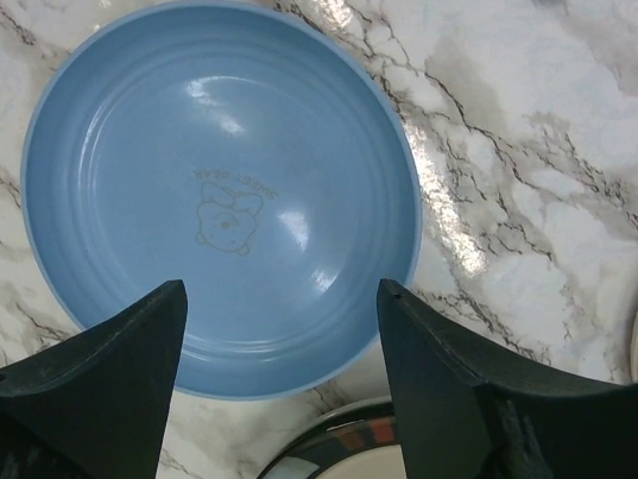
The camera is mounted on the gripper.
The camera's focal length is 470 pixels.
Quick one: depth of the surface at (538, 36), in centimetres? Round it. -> ~23 centimetres
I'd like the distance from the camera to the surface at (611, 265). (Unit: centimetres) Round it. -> ~26 centimetres
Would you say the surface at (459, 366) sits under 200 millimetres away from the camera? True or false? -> true
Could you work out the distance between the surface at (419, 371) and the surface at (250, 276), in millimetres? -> ~166 millimetres
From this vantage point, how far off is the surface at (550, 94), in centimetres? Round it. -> ~23 centimetres
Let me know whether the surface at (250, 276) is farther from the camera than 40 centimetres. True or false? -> false
